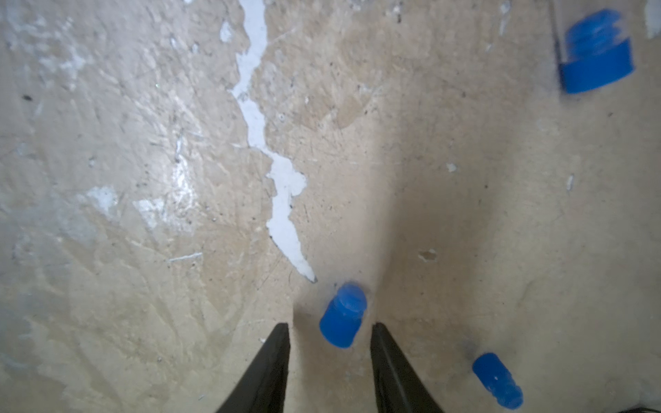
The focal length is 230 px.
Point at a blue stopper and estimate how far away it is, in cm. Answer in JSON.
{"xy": [341, 321], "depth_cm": 9.6}
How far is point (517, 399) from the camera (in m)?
0.12
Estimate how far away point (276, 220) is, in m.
0.09
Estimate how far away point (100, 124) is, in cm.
7.4
